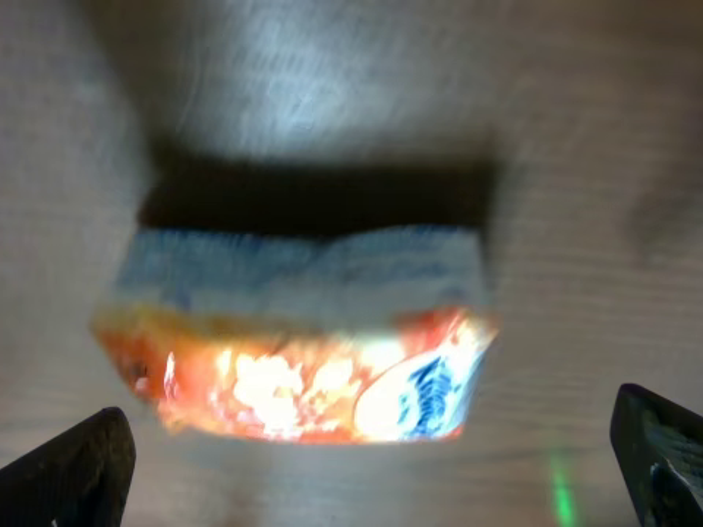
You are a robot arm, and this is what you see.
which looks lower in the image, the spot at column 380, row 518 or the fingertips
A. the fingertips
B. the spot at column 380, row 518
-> B. the spot at column 380, row 518
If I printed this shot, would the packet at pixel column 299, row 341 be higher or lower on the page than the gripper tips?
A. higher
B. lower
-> A. higher
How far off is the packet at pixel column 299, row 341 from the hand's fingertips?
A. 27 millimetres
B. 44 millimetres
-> A. 27 millimetres
